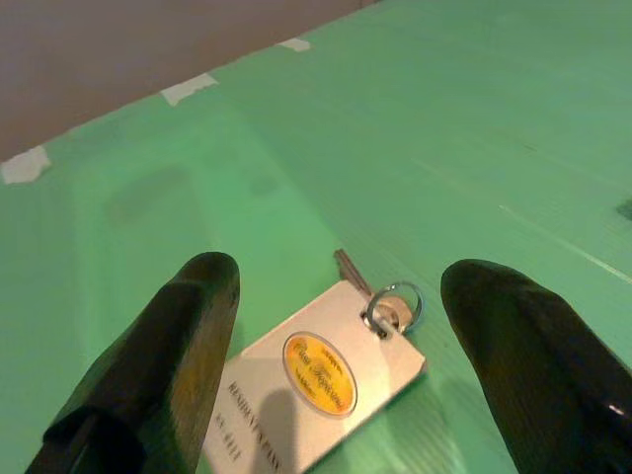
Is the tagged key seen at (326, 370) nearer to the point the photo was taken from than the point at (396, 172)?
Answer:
yes
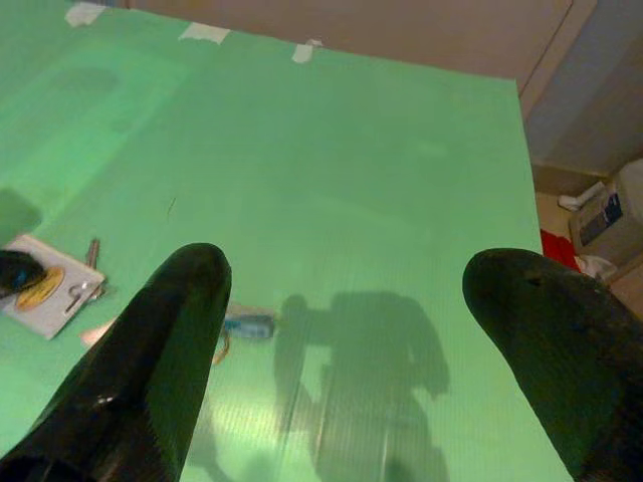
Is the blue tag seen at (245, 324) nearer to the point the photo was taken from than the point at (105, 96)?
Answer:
yes
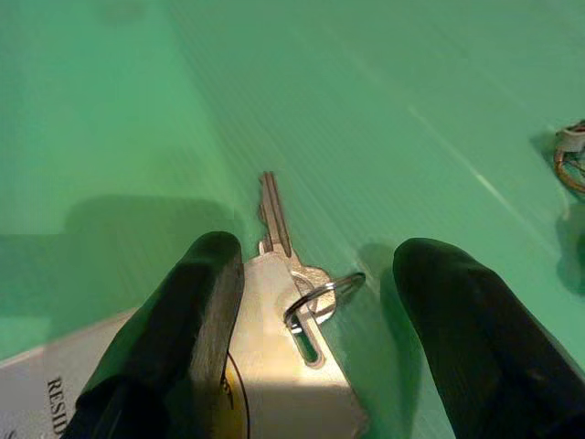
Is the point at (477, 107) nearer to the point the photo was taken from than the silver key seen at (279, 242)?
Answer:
no
